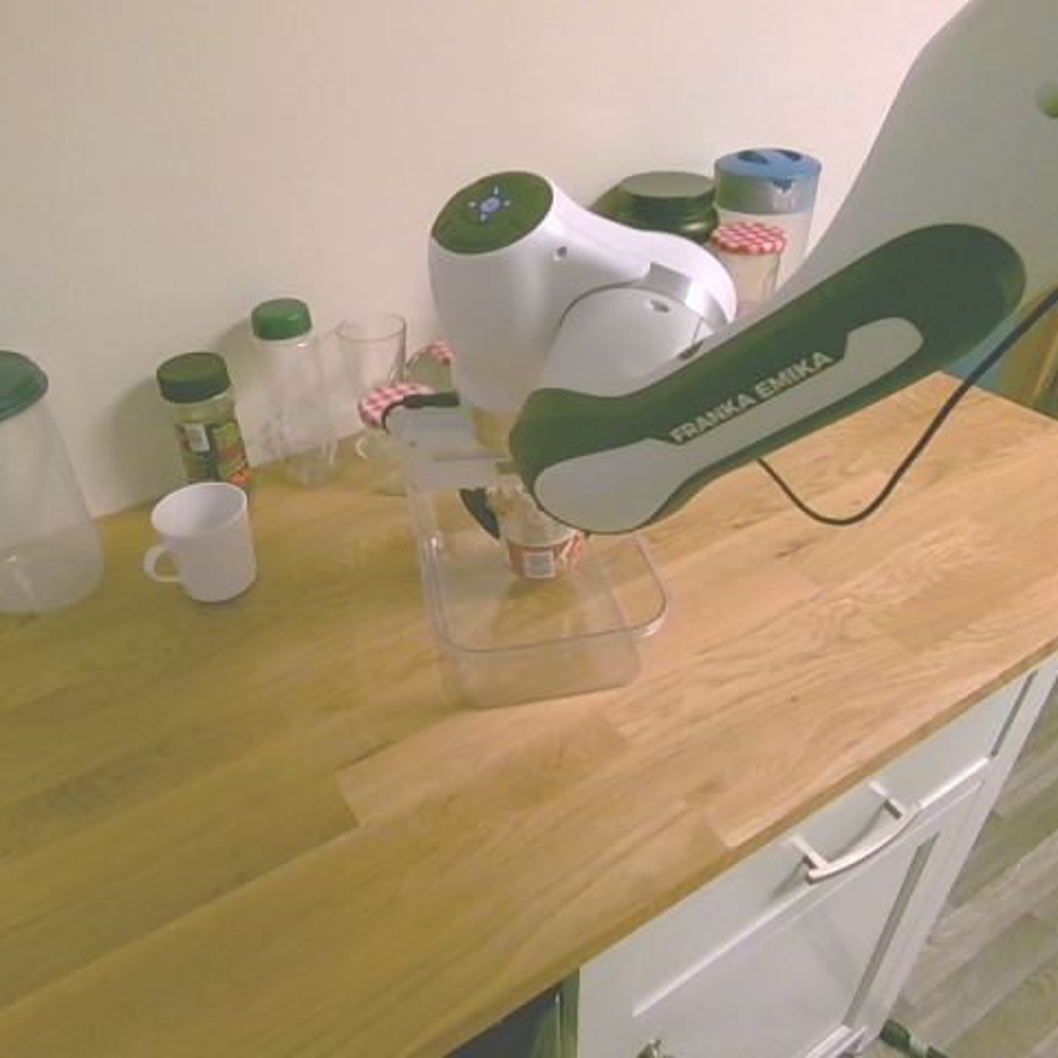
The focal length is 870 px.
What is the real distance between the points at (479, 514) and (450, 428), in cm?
12.5
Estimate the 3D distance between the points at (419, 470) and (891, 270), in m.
0.403
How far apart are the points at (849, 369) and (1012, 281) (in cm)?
6.3
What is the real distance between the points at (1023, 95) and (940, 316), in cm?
7.5
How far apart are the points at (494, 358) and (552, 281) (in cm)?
6.1
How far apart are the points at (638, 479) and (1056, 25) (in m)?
0.233
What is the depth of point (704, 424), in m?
0.399
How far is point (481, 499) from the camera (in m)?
0.715
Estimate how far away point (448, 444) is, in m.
0.641
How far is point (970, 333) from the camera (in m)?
0.334
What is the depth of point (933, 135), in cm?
31.8
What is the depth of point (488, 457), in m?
0.653
